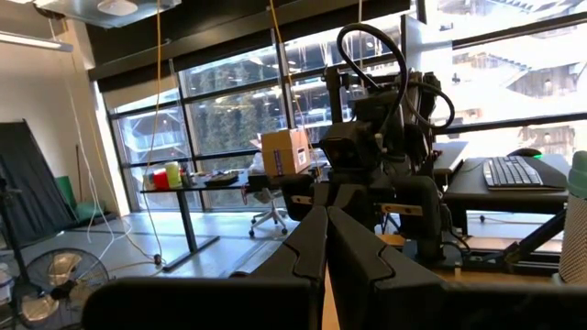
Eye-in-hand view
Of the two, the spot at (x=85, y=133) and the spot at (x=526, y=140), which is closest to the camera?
the spot at (x=526, y=140)
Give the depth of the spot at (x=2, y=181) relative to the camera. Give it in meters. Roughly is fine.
2.3 m
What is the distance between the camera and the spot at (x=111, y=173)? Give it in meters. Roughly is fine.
4.3 m
